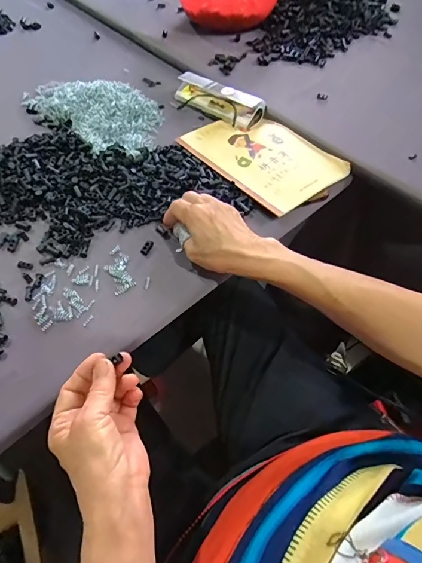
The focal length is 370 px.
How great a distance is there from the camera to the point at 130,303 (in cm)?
39.4

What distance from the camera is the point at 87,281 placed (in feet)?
1.323

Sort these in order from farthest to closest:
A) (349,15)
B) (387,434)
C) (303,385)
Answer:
(349,15)
(303,385)
(387,434)

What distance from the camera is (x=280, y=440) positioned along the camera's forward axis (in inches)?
15.56

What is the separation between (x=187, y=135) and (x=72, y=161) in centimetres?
17.3

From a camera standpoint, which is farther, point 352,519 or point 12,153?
point 12,153

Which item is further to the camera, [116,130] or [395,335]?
[116,130]

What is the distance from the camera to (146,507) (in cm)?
27.2

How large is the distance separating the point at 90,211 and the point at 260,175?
23.0 centimetres

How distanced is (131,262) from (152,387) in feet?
1.686

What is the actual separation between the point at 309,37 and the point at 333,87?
16.9cm

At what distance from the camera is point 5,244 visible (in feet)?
1.415

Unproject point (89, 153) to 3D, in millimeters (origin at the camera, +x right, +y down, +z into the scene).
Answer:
(-174, -184, 512)

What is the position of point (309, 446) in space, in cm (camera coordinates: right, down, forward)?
(9.6, 16.1, 36.8)

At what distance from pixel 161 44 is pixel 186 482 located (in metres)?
0.756

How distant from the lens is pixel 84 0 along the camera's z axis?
2.883 feet

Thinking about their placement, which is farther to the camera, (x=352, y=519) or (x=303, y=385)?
(x=303, y=385)

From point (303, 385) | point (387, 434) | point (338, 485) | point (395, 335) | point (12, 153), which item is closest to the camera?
point (338, 485)

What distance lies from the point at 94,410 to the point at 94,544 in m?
0.083

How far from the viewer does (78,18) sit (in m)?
0.800

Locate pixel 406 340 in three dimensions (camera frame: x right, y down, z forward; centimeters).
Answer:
(17.1, 5.2, 33.1)

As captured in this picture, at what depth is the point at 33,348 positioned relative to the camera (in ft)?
1.198

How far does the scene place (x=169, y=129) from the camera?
0.564 meters
